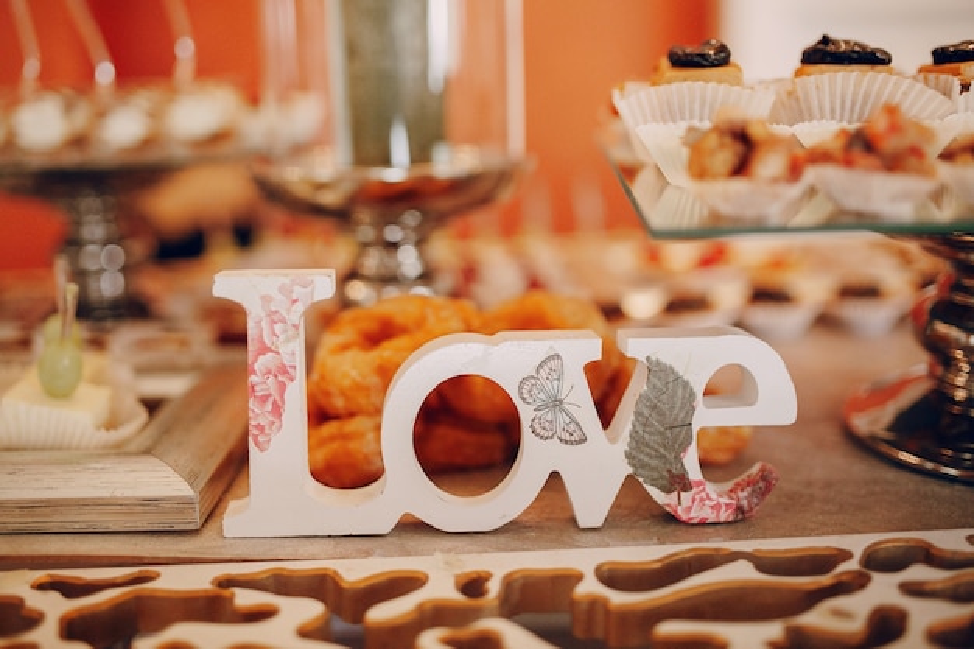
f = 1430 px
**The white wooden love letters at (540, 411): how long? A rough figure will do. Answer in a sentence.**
My estimate is 210 millimetres.

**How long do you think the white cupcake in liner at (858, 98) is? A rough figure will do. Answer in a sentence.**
It's 72 millimetres long.

